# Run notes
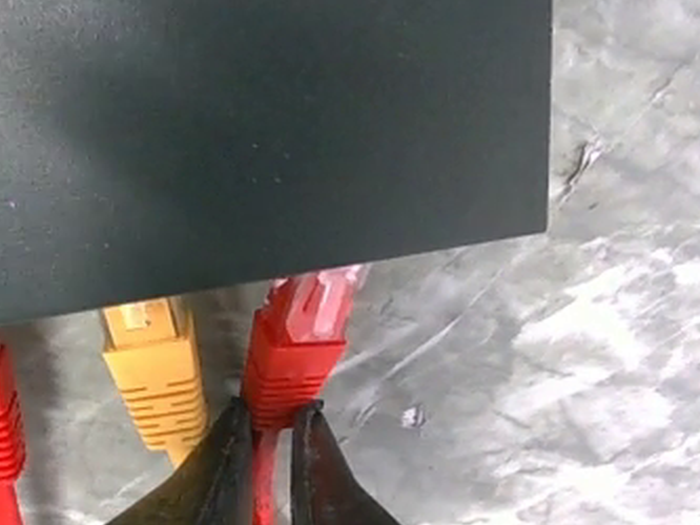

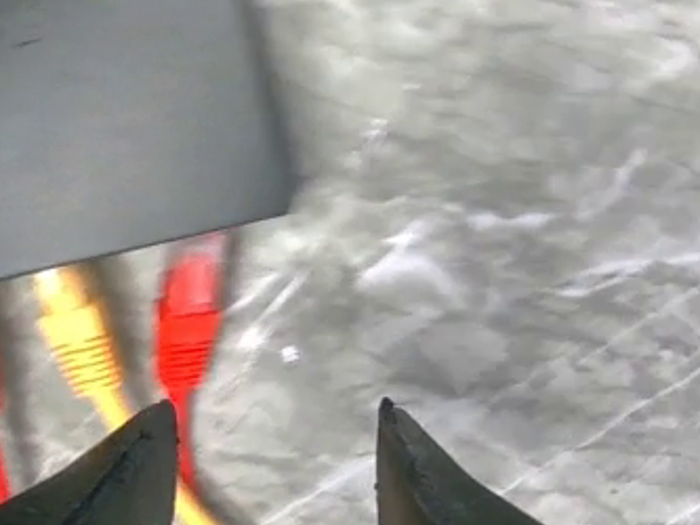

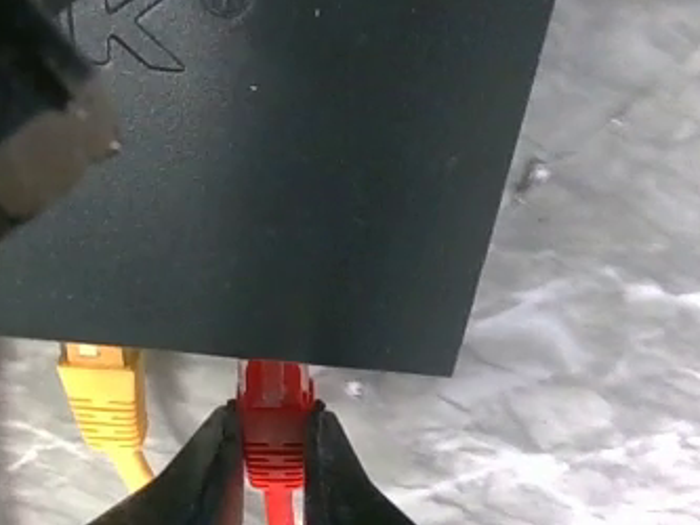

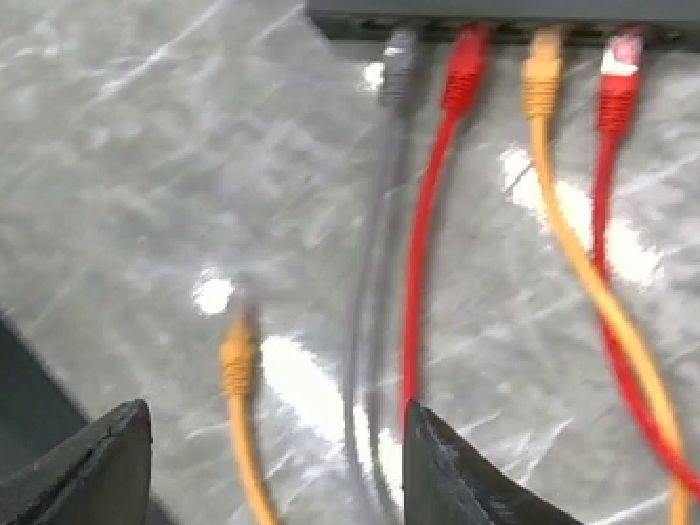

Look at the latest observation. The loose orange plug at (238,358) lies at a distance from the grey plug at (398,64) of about 13.9 cm.
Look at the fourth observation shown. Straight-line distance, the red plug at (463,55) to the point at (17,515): 28.3 cm.
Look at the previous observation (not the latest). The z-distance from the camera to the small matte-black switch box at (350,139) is 10.3 cm.
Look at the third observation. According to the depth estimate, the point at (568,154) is 13.2 cm from the camera.
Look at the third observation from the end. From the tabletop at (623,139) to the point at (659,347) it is 5.2 cm.
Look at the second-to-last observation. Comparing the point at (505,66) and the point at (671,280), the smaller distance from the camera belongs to the point at (505,66).
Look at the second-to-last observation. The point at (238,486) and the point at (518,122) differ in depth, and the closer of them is the point at (518,122).
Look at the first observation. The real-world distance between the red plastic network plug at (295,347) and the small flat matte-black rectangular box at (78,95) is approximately 5.4 cm.
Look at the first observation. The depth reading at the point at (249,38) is 9.2 cm.
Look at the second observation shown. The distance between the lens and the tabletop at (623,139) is 18.9 cm.
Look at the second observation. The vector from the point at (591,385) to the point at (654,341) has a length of 1.8 cm.
